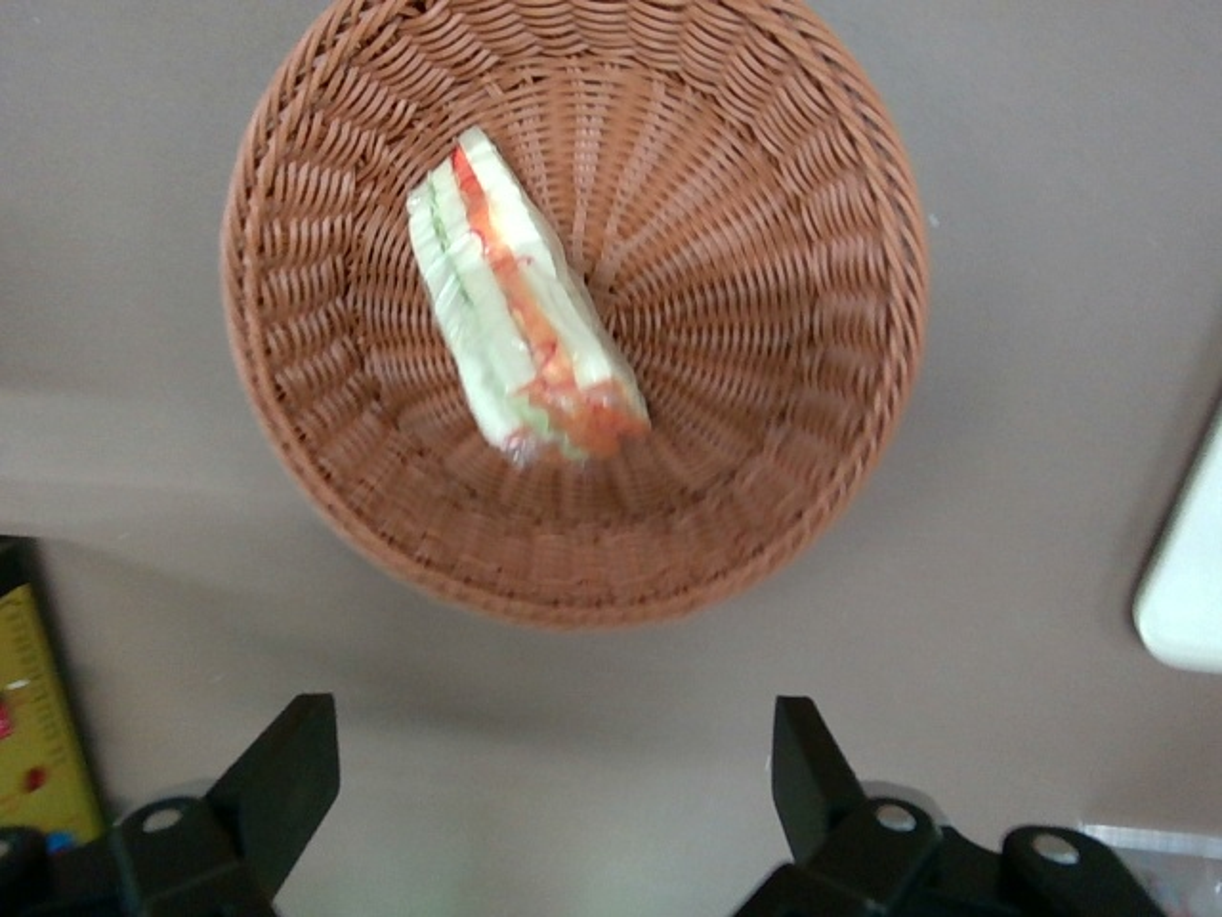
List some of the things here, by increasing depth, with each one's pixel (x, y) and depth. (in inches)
wrapped sandwich: [541, 377]; 9.8 in
brown wicker basket: [736, 199]; 12.8 in
yellow and black box: [48, 786]; 17.7 in

